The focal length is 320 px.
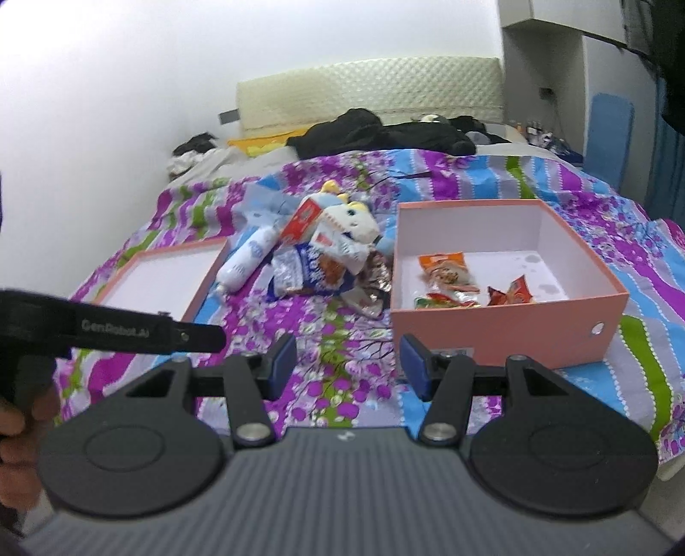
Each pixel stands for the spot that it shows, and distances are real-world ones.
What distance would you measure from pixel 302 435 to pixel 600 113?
2.093 m

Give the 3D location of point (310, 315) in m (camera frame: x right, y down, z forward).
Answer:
(-0.064, 0.086, 0.534)

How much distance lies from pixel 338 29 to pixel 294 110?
66.1cm

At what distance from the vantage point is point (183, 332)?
0.482ft

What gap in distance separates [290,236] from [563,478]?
0.625 m

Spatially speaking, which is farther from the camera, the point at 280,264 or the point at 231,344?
the point at 280,264

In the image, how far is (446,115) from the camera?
1.870 metres

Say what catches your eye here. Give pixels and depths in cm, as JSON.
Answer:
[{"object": "red carton", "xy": [302, 220], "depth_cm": 62.4}, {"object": "striped bedspread", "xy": [351, 385], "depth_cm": 38.9}, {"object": "plush toy", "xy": [351, 223], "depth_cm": 60.3}]

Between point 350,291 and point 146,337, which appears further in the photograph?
point 350,291

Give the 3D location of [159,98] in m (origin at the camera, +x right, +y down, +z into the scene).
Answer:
(-1.311, -1.161, 1.713)

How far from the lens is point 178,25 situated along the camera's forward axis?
1684 millimetres

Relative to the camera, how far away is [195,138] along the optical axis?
2.105 meters

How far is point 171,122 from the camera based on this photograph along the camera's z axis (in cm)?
188.1

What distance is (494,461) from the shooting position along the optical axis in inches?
1.74

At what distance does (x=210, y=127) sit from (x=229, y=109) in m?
0.219

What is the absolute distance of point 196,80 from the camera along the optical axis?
1.939m

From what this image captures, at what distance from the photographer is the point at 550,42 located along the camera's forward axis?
57.13 inches

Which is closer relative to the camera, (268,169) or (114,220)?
(268,169)
